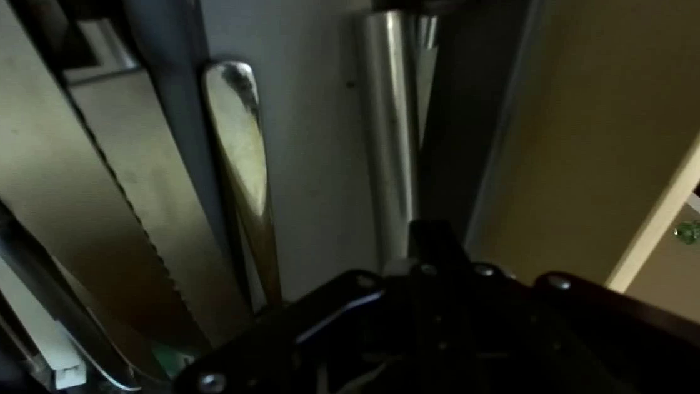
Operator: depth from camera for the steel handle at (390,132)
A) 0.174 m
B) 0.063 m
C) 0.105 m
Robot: A)
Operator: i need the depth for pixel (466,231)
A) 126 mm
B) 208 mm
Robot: B)
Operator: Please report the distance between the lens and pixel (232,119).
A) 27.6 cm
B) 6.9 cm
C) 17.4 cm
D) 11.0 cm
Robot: C)
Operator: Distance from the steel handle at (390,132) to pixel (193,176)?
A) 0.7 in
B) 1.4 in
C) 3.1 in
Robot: C)
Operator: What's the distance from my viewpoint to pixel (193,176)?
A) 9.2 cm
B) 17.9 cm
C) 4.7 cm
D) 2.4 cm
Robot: B)
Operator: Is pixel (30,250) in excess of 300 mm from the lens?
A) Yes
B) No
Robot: B)
